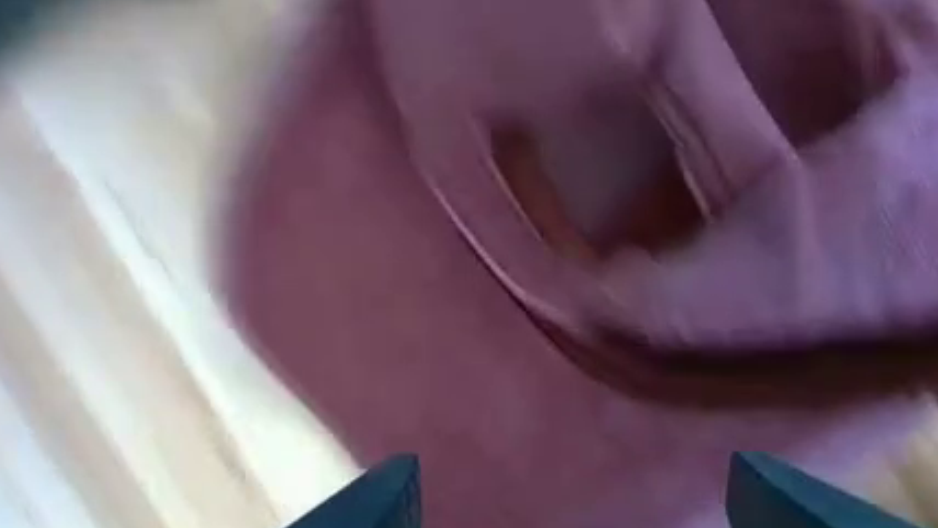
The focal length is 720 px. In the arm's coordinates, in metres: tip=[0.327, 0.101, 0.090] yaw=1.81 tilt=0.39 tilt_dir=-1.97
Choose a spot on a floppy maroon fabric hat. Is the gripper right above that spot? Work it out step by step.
Floppy maroon fabric hat: pixel (702, 264)
Spot straight below the gripper: (668, 397)
Gap right in the image ≈ 0.009 m
Gap up in the image ≈ 0.036 m
Image right, in the arm's axes = (cos(yaw), sin(yaw)) = (cos(1.81), sin(1.81)) = (-0.237, 0.972)
Image up, in the arm's axes = (-sin(yaw), cos(yaw)) = (-0.972, -0.237)
Move = gap right × image right + gap up × image up = 0.009 × (-0.237, 0.972) + 0.036 × (-0.972, -0.237) = (-0.037, 0.000) m
New position = tip + move = (0.327, 0.101) + (-0.037, 0.000) = (0.290, 0.101) m
Distance to move = √((-0.037)² + 0.000²) = 0.037 m
Lined up (within 0.02 m)? 0.037 ≥ 0.02, so no
